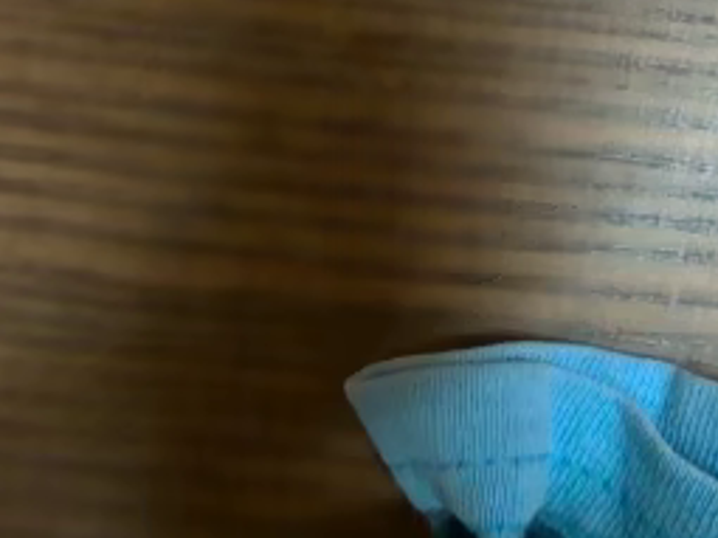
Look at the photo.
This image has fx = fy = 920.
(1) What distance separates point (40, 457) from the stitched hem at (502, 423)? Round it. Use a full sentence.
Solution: Point (40, 457) and the stitched hem at (502, 423) are 5 cm apart.
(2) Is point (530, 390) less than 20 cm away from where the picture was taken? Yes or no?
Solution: yes
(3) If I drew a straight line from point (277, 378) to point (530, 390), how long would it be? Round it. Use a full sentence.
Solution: The vector from point (277, 378) to point (530, 390) has a length of 3 cm.
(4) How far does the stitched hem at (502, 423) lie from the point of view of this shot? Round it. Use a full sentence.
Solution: From the viewpoint of this photo, the stitched hem at (502, 423) is 9 cm away.
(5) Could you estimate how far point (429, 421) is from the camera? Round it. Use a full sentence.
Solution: From where the picture was taken, point (429, 421) is about 10 cm away.
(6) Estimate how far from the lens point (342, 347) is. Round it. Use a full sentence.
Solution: The depth at point (342, 347) is 10 cm.
